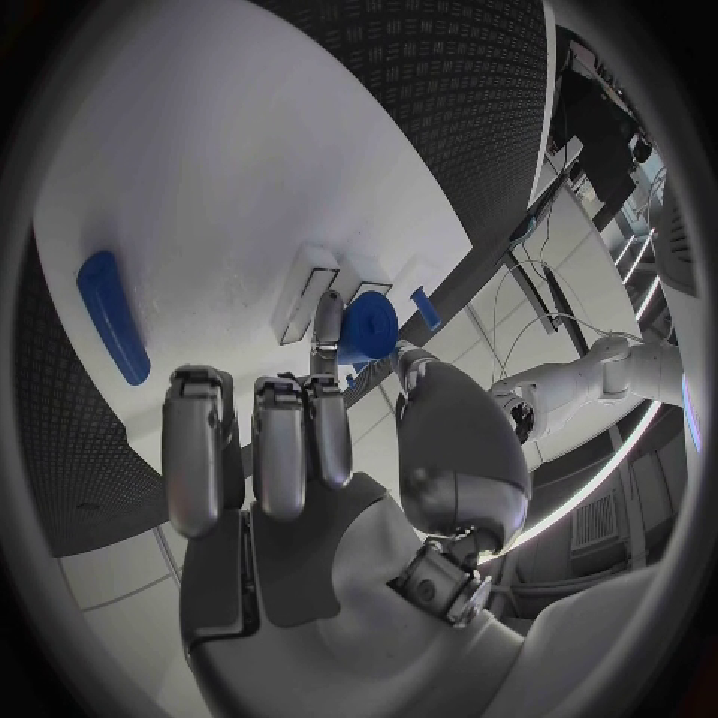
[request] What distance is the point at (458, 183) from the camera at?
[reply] 13.0 centimetres
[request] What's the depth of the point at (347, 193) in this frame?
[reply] 8.5 centimetres
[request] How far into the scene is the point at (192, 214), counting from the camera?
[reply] 4.8 centimetres
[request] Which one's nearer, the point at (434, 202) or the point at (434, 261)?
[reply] the point at (434, 202)
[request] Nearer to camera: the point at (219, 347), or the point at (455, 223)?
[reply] the point at (219, 347)
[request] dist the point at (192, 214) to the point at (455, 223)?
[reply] 21.4 centimetres
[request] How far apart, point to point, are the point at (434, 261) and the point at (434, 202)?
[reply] 8.9 centimetres
